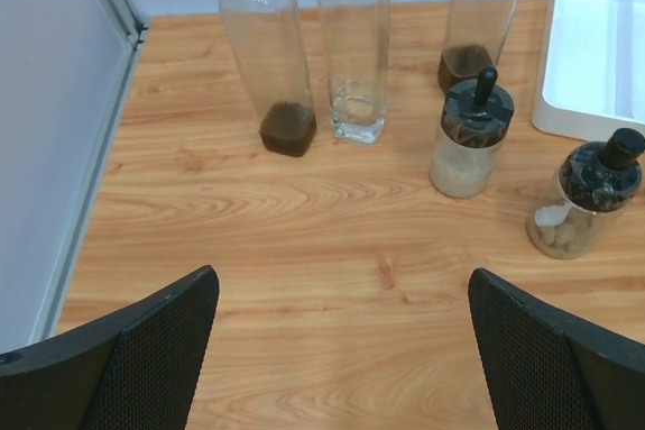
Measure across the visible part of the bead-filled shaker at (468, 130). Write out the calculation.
Real size ≈ 5.8 cm
Edges: (440, 121), (502, 142)
Size in the image = √((502 - 440)² + (142 - 121)²) = 65 px
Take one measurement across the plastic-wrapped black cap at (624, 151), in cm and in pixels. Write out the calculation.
Real size ≈ 2.6 cm
Edges: (611, 139), (636, 161)
Size in the image = √((636 - 611)² + (161 - 139)²) = 33 px
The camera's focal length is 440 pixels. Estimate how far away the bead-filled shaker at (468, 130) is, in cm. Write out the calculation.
Distance = focal length · real size / size in the image = 440 · 5.8 / 65 = 39.3 cm
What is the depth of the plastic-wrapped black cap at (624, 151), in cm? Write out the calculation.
Distance = focal length · real size / size in the image = 440 · 2.6 / 33 = 34.7 cm
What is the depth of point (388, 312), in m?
0.413
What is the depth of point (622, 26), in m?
0.576
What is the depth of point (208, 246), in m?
0.456
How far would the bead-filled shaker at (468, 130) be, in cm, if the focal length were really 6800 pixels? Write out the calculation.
Distance = focal length · real size / size in the image = 6800 · 5.8 / 65 = 606.8 cm
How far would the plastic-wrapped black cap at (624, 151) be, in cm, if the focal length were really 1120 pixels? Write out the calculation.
Distance = focal length · real size / size in the image = 1120 · 2.6 / 33 = 88.2 cm
